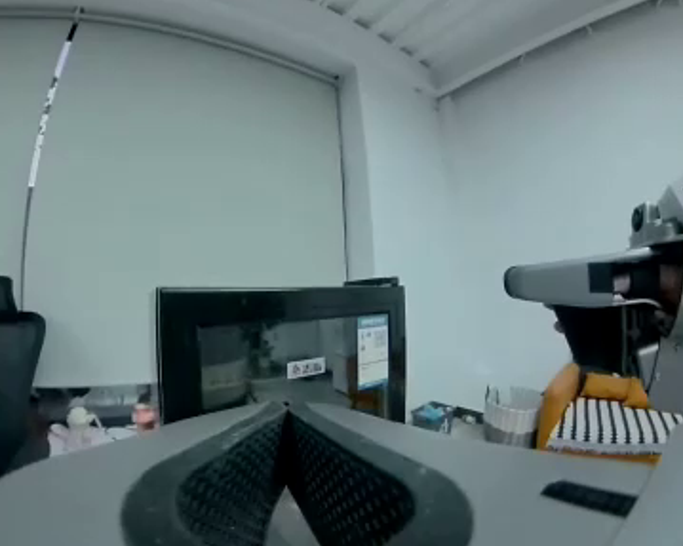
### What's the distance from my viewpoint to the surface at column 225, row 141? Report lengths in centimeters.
Approximately 136.6 cm

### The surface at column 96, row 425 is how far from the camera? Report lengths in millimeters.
Approximately 903 mm

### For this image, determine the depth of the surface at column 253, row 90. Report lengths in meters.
Approximately 1.487 m

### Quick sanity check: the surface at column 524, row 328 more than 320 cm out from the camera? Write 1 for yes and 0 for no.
0

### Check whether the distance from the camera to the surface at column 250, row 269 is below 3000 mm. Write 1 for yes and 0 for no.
1

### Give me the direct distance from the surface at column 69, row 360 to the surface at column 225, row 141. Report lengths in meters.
Approximately 1.338 m

